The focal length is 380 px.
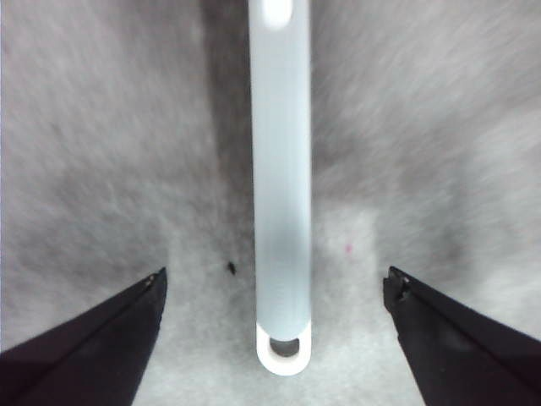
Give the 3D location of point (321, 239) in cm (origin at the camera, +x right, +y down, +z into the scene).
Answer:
(1.6, 1.3, 14.0)

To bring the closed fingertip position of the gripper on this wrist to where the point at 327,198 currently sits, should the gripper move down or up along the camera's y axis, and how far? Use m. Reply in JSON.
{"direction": "up", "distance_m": 0.029}

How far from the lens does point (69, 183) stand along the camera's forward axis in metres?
0.138

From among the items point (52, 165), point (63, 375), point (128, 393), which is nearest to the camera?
point (63, 375)

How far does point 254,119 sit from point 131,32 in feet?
0.191

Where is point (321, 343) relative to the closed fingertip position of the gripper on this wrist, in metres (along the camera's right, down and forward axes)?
(0.016, 0.024, 0.008)

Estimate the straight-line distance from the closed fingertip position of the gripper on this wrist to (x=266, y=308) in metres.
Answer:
0.010

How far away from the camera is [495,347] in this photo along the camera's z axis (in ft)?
0.267

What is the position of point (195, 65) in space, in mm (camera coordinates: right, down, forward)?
(-29, -50, 139)

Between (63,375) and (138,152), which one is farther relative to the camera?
(138,152)

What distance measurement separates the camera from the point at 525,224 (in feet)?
0.465

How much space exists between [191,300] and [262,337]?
2.9 centimetres

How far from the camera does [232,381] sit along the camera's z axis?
14.0cm

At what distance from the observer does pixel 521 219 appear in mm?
142

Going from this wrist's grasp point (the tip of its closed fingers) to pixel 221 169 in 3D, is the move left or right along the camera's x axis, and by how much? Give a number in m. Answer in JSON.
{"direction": "left", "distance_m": 0.020}

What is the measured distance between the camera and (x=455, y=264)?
0.141 meters

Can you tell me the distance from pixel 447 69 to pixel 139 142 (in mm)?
115

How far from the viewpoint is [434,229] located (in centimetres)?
14.0

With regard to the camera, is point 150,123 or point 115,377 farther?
point 150,123

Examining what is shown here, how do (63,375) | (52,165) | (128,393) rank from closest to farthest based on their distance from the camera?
(63,375), (128,393), (52,165)

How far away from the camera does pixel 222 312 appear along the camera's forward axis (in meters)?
0.140

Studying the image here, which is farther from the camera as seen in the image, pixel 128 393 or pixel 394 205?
pixel 394 205

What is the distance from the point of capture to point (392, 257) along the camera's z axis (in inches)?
5.51

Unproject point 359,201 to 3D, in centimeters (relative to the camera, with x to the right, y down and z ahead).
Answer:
(3.0, -0.1, 13.9)

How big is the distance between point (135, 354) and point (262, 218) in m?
0.055

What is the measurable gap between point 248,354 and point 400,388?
0.057 m
